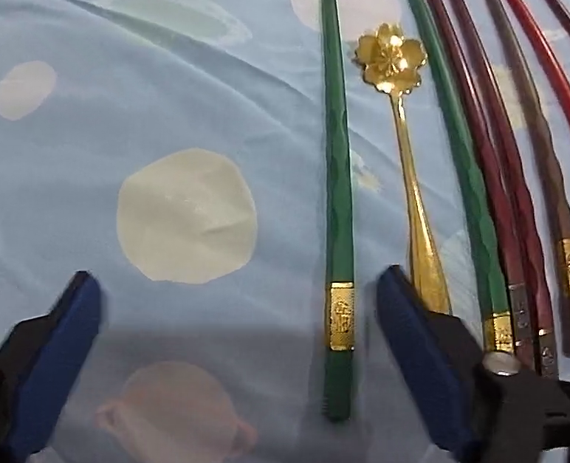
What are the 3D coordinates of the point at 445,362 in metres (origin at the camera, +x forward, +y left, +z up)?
(0.083, -0.031, -0.026)

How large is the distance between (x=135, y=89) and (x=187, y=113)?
24 millimetres

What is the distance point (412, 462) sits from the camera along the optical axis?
117 mm

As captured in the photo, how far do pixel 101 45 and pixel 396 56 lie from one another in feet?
0.388

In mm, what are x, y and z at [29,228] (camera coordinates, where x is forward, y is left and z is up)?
(135, 85, -2)

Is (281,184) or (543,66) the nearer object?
(281,184)

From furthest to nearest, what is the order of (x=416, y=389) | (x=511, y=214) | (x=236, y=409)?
1. (x=511, y=214)
2. (x=236, y=409)
3. (x=416, y=389)

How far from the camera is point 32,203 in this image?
138 millimetres

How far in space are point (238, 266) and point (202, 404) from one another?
42 millimetres

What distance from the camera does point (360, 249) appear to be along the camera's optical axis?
13.8 cm

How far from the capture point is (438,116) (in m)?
0.156

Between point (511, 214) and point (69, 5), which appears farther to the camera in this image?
point (69, 5)

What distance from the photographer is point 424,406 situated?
8.8 centimetres

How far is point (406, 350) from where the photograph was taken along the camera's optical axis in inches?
4.01

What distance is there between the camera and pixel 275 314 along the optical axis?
13.1 cm

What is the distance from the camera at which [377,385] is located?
125 mm

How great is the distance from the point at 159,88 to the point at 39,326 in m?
0.103
